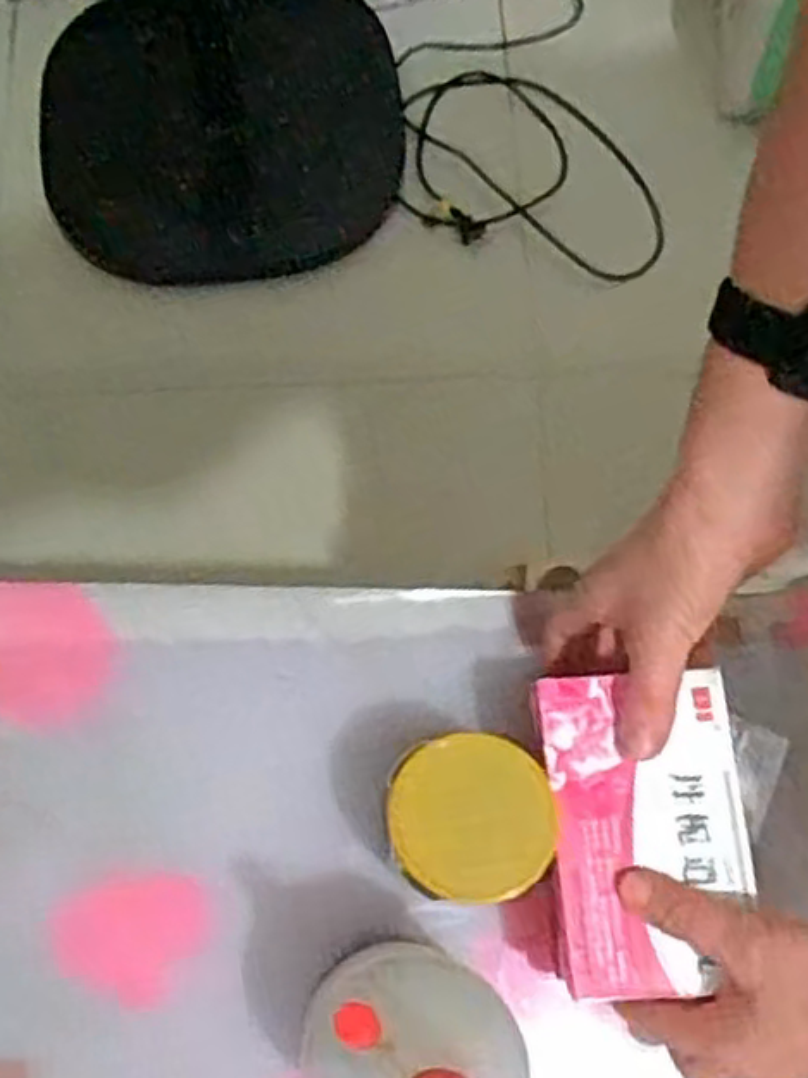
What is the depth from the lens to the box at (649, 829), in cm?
47.2
